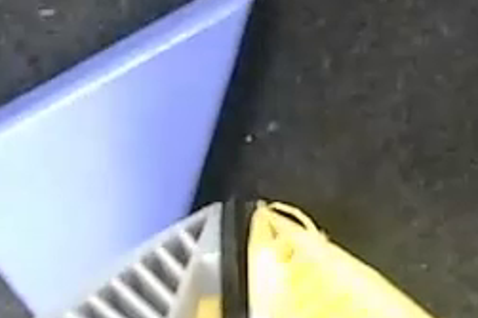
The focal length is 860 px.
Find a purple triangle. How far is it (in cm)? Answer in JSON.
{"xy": [69, 176], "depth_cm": 11.4}
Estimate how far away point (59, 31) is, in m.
0.112
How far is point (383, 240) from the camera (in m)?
0.125
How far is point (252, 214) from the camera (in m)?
0.122
